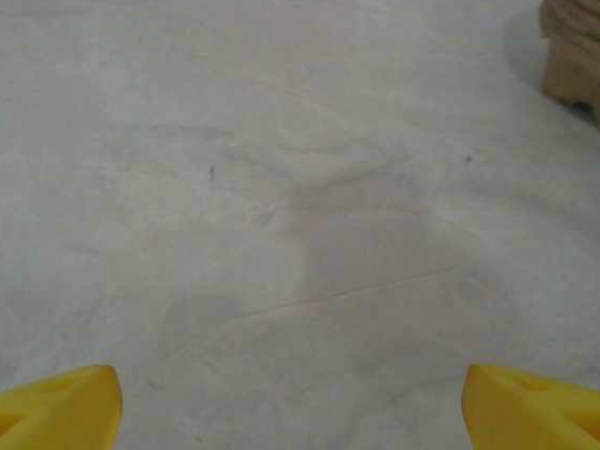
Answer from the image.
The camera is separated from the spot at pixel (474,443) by 8.9 cm.
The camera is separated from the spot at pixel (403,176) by 21.7 cm.
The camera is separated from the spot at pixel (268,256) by 18.9 cm.
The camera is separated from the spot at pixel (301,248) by 19.2 cm.
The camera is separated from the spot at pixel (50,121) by 24.1 cm.
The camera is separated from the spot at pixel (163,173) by 21.8 cm.
